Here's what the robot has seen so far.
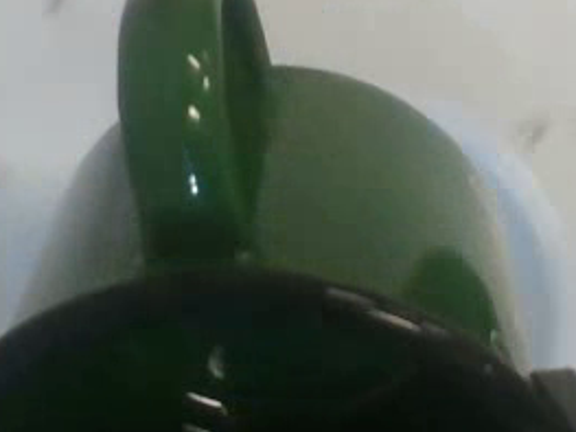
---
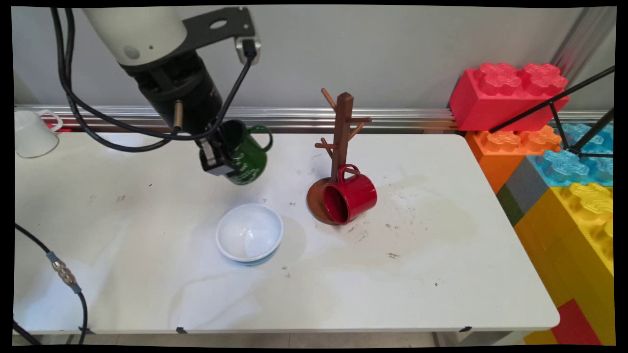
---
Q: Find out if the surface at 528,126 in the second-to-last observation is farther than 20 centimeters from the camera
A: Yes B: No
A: A
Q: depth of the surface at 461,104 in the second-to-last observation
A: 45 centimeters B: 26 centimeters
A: A
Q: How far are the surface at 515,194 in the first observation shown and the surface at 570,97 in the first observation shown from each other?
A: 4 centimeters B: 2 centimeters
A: A
